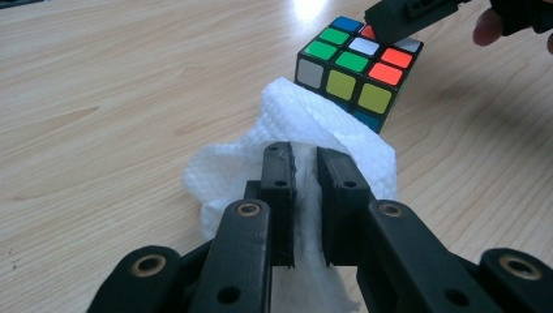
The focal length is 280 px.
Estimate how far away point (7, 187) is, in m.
0.156
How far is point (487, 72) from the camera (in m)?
0.250
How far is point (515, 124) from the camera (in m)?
0.208
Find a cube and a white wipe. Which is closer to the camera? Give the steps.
Cube: pixel (352, 69), depth ≈ 15.5 cm
White wipe: pixel (300, 118), depth ≈ 10.2 cm
Compare the depths: 10.2 < 15.5
Answer: white wipe
